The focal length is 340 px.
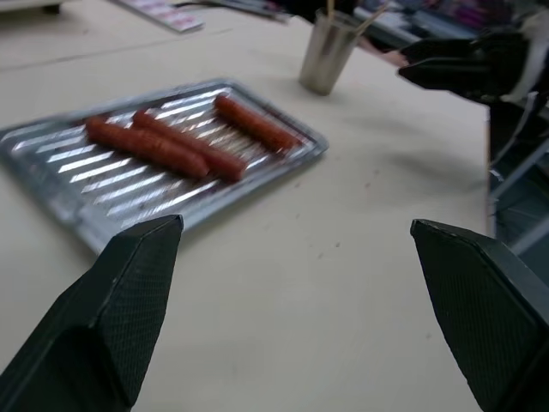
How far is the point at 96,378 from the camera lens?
0.061 metres

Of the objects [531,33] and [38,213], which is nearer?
[38,213]

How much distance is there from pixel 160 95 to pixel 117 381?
278 millimetres

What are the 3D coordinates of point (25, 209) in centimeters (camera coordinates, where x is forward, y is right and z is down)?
(18.3, -13.5, 0.0)

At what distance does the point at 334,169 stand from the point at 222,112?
117mm

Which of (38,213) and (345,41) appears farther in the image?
(345,41)

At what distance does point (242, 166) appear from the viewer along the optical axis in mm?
248

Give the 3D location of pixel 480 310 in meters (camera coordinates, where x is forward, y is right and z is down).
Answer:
(0.068, 0.043, 0.021)

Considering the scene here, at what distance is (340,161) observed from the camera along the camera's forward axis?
1.069 ft

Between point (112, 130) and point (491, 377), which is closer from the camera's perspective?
point (491, 377)

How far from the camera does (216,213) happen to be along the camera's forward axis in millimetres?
216

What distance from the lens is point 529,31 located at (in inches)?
12.69

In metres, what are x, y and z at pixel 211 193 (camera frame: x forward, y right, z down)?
(0.232, -0.042, -0.010)

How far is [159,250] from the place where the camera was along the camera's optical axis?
8.2cm

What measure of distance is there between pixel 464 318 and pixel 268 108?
0.306 metres

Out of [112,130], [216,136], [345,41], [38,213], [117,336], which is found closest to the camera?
[117,336]

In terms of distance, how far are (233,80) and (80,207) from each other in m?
0.238

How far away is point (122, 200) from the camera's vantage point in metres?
0.206

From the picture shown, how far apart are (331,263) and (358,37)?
12.26 inches

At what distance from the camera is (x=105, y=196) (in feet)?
0.669

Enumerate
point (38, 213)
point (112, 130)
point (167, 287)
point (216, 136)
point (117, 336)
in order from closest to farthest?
point (117, 336), point (167, 287), point (38, 213), point (112, 130), point (216, 136)

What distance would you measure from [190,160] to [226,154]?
2.8 cm

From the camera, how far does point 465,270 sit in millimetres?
74
